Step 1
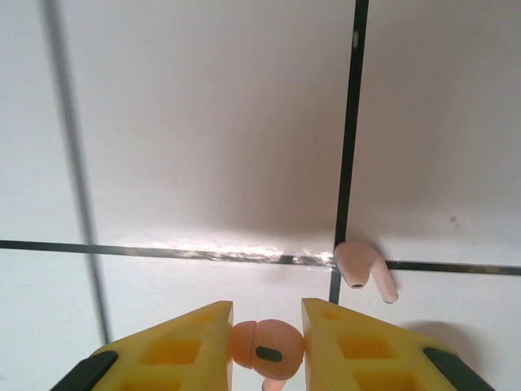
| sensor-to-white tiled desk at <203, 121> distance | 11.1 centimeters |
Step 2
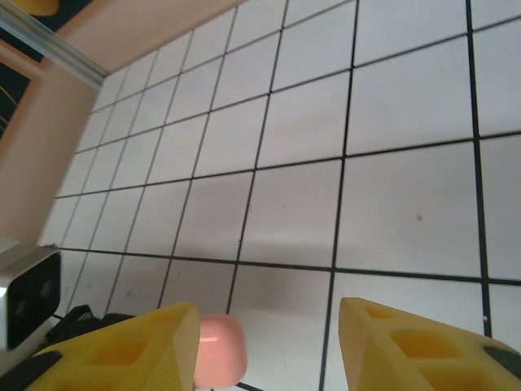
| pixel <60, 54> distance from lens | 72.1 centimeters |
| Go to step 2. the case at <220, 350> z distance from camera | 17.0 centimeters |
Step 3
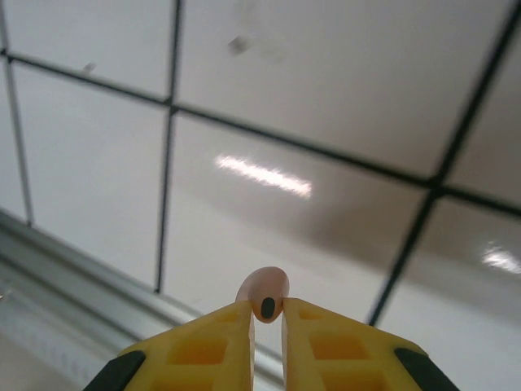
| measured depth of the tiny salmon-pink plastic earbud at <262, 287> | 8.4 centimeters |
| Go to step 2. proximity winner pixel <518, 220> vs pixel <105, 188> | Pixel <518, 220> |
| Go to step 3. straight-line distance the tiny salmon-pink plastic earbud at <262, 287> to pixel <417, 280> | 6.0 centimeters |
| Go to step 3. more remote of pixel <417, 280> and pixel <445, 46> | Pixel <417, 280> |
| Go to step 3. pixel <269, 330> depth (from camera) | 14.6 centimeters |
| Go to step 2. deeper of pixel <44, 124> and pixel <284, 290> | Pixel <44, 124> |
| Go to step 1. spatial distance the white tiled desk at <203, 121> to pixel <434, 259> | 9.8 centimeters |
